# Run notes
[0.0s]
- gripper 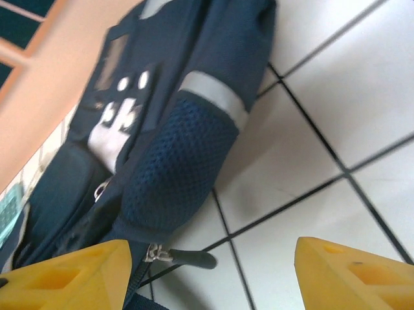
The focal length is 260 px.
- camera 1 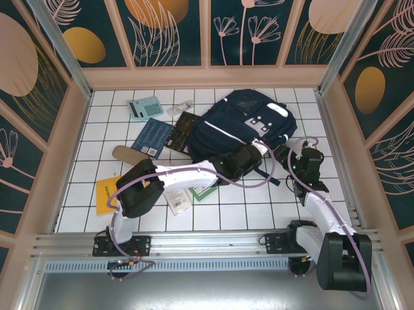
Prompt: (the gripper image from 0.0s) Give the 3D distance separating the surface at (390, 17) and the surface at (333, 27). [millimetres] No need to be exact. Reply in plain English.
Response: The 3D distance between the surface at (390, 17) and the surface at (333, 27) comes to 38 mm.

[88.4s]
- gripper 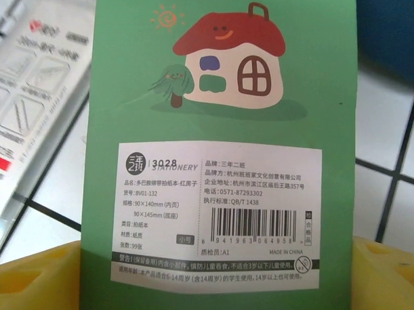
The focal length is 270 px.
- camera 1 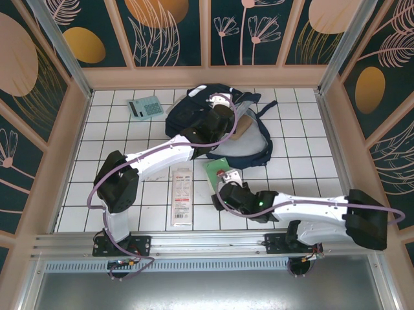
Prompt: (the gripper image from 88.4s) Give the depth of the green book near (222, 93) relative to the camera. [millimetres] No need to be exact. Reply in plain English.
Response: Looking through the camera, the green book near (222, 93) is about 79 mm away.

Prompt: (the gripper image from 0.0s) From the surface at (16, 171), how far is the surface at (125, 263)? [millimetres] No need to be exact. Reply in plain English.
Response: The vector from the surface at (16, 171) to the surface at (125, 263) has a length of 749 mm.

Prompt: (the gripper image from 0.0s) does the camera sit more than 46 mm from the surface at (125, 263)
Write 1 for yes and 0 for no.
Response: 1

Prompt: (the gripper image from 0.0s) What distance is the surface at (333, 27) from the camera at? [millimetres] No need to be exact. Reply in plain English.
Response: The camera is separated from the surface at (333, 27) by 205 mm.

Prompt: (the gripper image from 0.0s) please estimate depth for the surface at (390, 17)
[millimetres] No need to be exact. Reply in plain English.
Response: Measured from the camera, the surface at (390, 17) is 179 mm away.

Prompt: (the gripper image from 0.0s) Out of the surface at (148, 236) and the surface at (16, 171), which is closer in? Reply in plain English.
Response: Out of the surface at (148, 236) and the surface at (16, 171), closest to the camera is the surface at (148, 236).

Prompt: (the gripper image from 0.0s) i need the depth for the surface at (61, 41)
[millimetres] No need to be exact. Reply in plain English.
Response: By my estimate, the surface at (61, 41) is 458 mm from the camera.

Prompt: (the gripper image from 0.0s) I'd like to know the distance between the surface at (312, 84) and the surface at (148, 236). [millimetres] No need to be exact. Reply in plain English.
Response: The distance of the surface at (312, 84) from the surface at (148, 236) is about 165 mm.

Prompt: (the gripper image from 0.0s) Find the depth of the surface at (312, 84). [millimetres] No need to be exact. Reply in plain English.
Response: Relative to the camera, the surface at (312, 84) sits at a depth of 201 mm.

